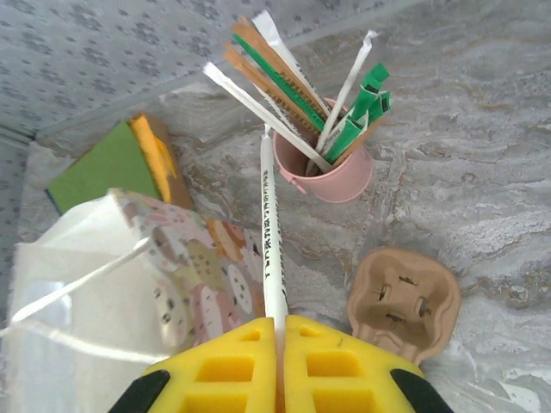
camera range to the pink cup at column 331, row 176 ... 353 mm
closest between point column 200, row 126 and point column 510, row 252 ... point column 510, row 252
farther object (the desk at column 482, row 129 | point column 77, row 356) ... the desk at column 482, row 129
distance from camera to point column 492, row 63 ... 412 mm
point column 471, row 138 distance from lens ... 403 mm
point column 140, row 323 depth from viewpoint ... 202 mm
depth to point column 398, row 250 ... 361 mm
